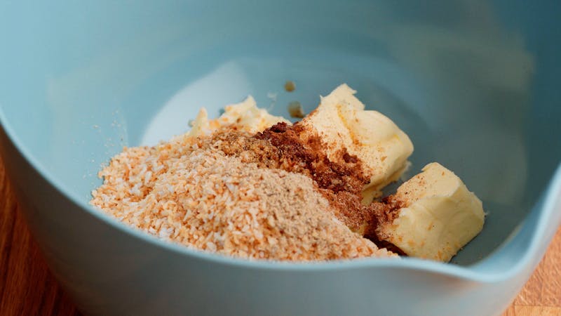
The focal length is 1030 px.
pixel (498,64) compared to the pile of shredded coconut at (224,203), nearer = pile of shredded coconut at (224,203)
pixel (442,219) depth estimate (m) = 0.400
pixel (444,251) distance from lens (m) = 0.397
